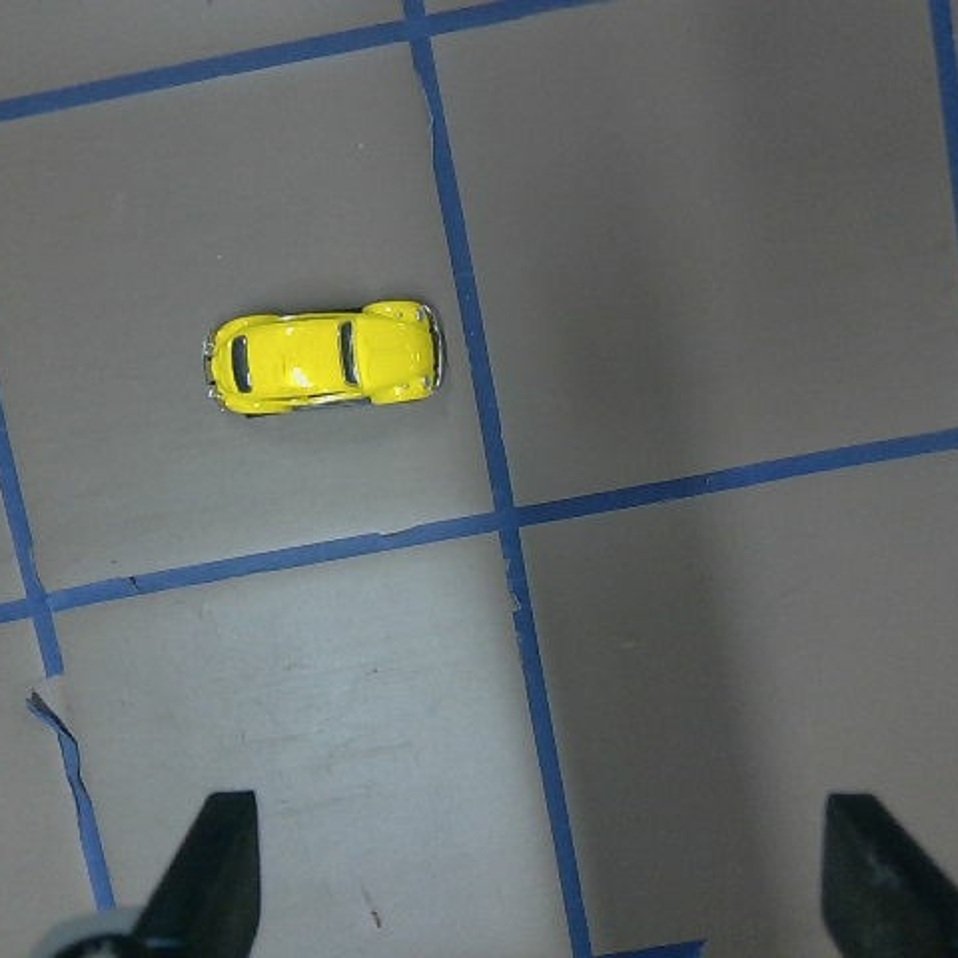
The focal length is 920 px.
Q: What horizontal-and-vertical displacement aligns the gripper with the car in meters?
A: 0.077 meters left, 0.085 meters up
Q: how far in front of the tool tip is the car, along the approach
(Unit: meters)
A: About 0.271 meters
